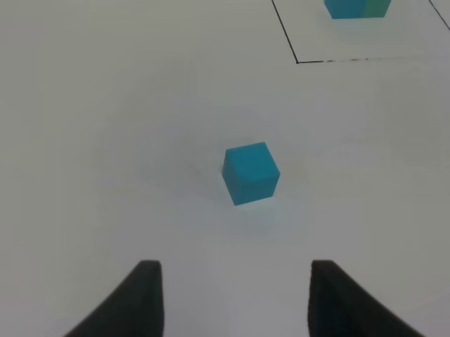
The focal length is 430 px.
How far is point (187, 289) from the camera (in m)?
0.349
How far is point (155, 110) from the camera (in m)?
0.469
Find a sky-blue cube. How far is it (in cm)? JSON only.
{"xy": [249, 173], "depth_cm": 37.8}
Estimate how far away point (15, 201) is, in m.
0.382
